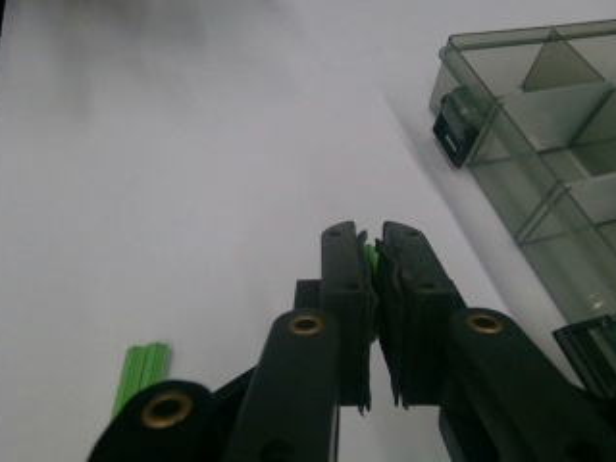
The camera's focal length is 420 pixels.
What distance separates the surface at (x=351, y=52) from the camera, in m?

about 0.259 m

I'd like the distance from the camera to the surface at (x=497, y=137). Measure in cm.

about 17.5 cm

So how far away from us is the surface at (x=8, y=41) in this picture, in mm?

about 247 mm

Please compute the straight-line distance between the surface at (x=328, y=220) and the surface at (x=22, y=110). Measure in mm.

about 164 mm

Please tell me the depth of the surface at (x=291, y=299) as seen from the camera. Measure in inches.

about 6.5 in

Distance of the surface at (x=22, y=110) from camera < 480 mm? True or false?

true

